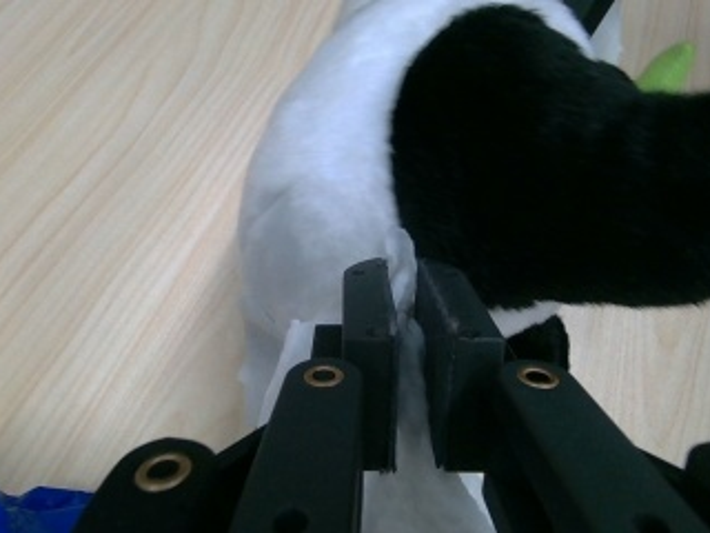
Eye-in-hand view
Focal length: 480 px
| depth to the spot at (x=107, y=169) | 24.7 cm. |
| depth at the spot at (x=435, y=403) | 8.2 cm. |
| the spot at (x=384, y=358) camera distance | 7.6 cm. |
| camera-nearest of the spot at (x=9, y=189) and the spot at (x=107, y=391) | The spot at (x=107, y=391). |
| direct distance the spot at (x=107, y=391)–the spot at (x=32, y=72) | 19.7 cm. |
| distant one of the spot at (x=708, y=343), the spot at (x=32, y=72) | The spot at (x=32, y=72). |
